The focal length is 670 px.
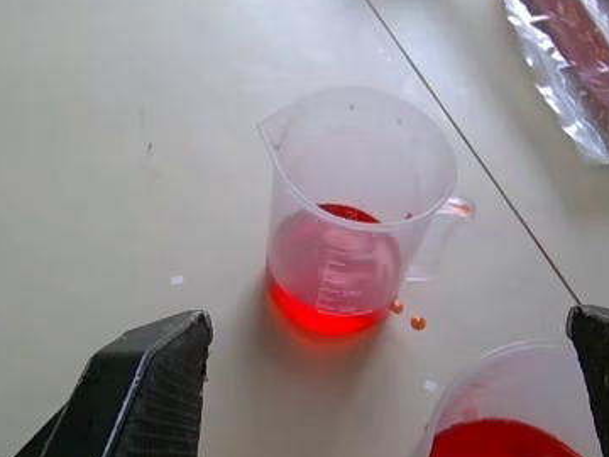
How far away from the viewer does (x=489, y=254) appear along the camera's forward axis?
1.163 feet

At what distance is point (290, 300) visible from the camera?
301 millimetres

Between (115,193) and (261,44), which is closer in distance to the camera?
(115,193)

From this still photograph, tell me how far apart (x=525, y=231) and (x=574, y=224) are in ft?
0.104

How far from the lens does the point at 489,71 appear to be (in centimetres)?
44.5

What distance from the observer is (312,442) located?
0.914ft

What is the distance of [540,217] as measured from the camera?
37.4cm

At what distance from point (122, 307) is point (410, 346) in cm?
13.3

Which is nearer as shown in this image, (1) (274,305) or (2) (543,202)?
(1) (274,305)

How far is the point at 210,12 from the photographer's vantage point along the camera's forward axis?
17.39 inches

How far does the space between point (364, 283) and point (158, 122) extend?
164 mm

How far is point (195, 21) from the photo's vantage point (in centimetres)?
43.3

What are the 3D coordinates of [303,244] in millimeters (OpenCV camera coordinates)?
(-1, 7, 268)

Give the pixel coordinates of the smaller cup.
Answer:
(349, 215)

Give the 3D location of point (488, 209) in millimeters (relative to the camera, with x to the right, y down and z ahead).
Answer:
(101, -10, 373)

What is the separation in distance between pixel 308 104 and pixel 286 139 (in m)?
0.016

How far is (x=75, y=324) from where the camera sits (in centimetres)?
29.7

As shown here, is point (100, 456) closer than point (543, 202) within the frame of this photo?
Yes
